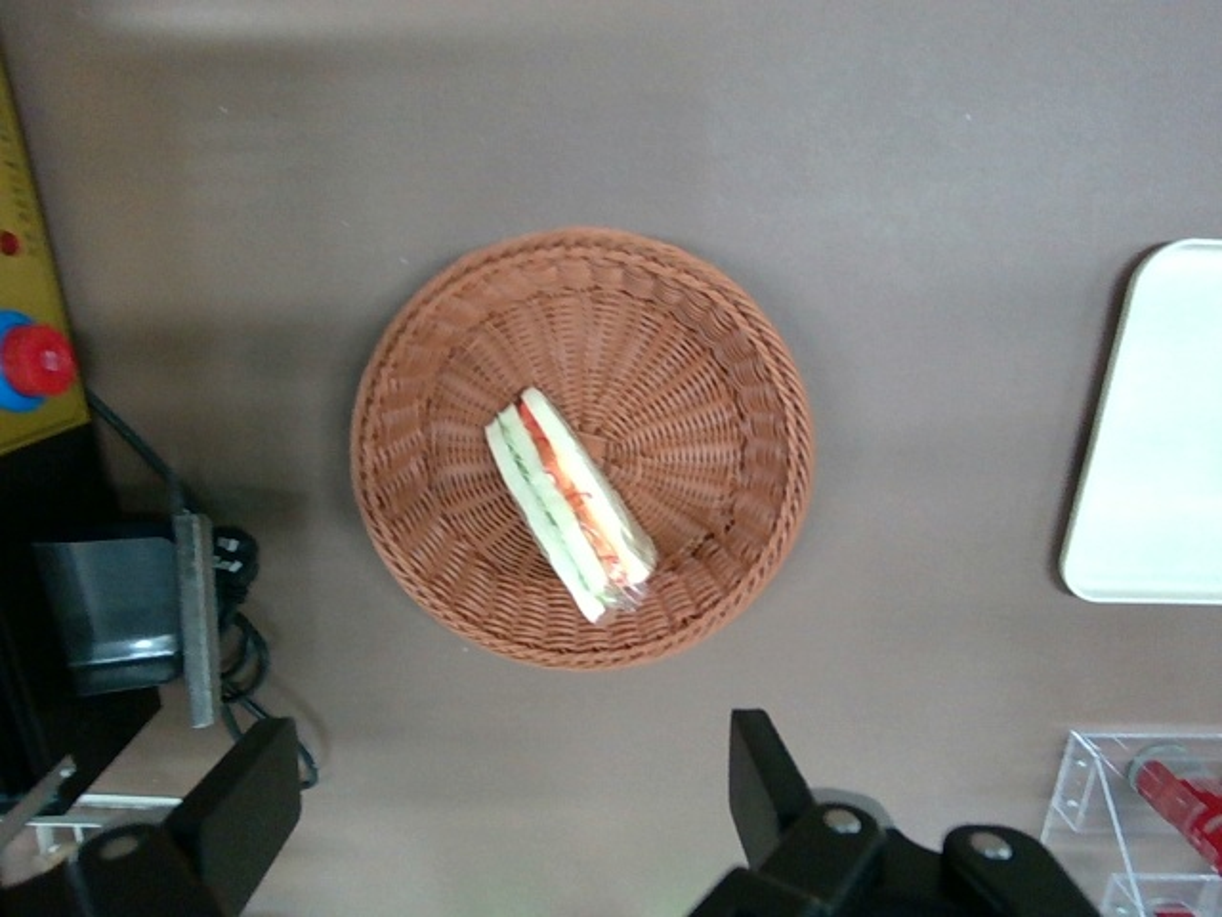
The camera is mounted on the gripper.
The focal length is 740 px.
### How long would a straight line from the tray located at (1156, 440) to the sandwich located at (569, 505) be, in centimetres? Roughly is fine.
Approx. 43 centimeters

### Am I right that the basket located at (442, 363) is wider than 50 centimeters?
No

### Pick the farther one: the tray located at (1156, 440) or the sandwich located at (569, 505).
The tray

